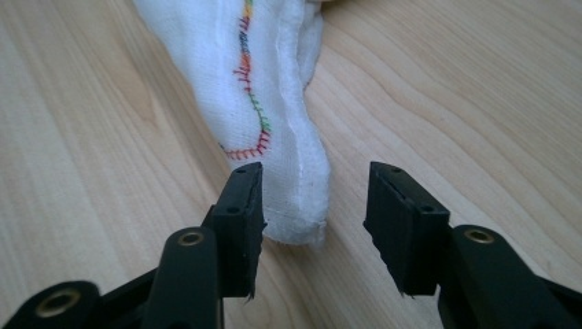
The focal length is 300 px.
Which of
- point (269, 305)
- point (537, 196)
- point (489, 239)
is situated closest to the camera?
point (489, 239)

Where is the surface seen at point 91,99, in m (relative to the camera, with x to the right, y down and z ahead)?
(-0.100, -0.033, 0.148)

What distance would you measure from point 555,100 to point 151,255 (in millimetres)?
211

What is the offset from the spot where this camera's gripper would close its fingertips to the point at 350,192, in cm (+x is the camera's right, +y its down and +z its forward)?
(1.8, 0.6, 2.0)

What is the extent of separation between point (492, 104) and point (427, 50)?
0.046 metres

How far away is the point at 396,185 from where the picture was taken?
8.0 cm

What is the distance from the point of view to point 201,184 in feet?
0.433

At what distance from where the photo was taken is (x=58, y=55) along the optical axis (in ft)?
0.523

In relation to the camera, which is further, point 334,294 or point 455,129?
point 455,129

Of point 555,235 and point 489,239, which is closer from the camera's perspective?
point 489,239

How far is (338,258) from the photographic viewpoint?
0.121 meters

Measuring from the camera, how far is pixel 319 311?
0.371 feet

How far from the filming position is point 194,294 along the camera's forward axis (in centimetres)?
5.1

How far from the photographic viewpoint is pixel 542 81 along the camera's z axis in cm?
16.1

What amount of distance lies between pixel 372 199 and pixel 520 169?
0.316 feet

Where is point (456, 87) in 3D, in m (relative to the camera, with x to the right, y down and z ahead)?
(0.089, -0.041, 0.158)

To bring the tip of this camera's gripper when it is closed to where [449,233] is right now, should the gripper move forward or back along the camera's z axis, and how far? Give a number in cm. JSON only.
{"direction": "back", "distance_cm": 4.5}

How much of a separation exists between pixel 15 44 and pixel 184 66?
0.366 ft

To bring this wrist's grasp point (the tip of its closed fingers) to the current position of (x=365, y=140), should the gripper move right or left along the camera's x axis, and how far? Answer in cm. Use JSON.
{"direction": "right", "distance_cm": 2.7}

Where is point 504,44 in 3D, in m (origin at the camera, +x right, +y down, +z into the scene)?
(0.124, -0.070, 0.172)

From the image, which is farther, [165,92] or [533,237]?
[165,92]

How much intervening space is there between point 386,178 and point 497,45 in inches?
5.76

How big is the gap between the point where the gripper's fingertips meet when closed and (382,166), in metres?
0.029

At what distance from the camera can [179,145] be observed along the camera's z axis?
0.139 metres

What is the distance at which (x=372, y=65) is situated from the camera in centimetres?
16.3

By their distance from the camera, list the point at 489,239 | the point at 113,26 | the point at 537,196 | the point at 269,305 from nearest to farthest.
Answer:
the point at 489,239
the point at 269,305
the point at 537,196
the point at 113,26

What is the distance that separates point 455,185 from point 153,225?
13.4cm
